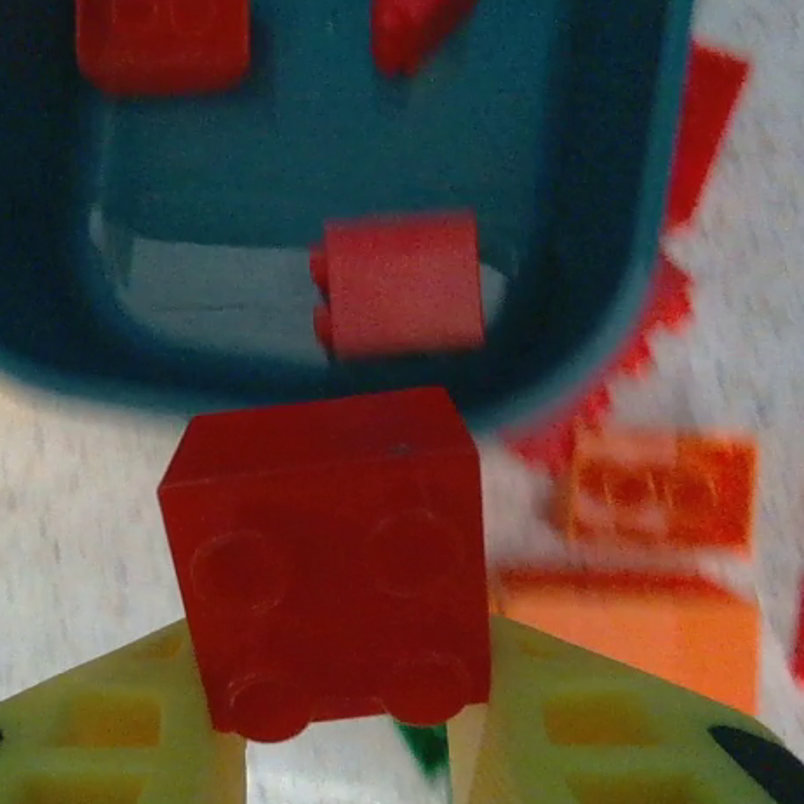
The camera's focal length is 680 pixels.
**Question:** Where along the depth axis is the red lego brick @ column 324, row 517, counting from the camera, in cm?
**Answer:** 6.5cm

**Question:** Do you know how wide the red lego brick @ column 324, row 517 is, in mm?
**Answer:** 29mm

